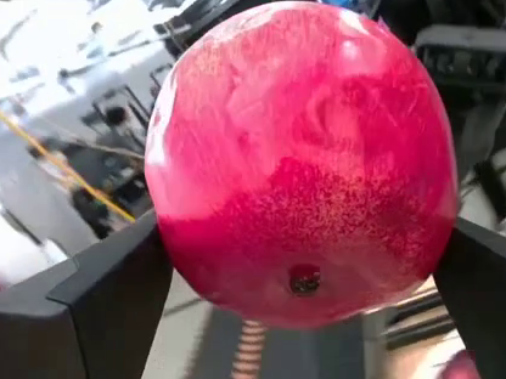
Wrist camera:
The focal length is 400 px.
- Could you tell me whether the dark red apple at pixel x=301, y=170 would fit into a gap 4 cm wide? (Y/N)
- N
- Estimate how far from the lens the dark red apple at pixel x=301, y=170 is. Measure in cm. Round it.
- 8 cm
